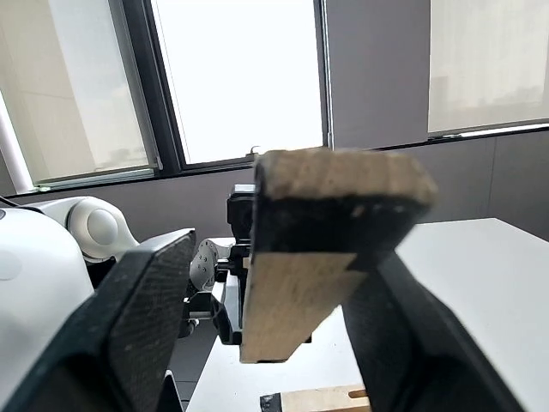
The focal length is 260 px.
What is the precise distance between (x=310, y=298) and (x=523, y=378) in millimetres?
435

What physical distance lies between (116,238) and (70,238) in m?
0.052

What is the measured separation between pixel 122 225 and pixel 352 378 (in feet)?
1.207

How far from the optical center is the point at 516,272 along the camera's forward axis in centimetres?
52.8

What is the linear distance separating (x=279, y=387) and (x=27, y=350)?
302 mm

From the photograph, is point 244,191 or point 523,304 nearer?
point 244,191

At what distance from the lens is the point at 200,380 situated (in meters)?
0.402

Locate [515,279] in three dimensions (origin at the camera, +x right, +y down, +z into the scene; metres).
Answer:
(0.483, 0.116, 0.509)

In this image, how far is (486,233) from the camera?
0.707 metres

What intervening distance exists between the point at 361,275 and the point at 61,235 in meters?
0.268

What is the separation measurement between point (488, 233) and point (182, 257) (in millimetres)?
877

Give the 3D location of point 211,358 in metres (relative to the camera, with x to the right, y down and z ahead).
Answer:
(-0.099, 0.234, 0.443)

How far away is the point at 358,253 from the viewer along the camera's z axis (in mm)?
61

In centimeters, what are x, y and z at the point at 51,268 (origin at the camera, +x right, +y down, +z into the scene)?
(-17.3, 3.8, 20.6)

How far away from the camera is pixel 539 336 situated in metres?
0.375

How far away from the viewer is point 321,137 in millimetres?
1401

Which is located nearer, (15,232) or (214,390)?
(15,232)

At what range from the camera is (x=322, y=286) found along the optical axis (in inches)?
2.75

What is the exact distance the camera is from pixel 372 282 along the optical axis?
0.215 ft

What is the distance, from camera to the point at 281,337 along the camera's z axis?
0.331ft

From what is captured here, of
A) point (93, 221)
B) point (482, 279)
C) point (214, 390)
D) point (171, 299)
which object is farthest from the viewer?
point (482, 279)

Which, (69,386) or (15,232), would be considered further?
(15,232)

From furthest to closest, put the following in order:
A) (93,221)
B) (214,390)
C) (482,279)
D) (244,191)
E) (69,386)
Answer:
(482,279)
(214,390)
(93,221)
(244,191)
(69,386)
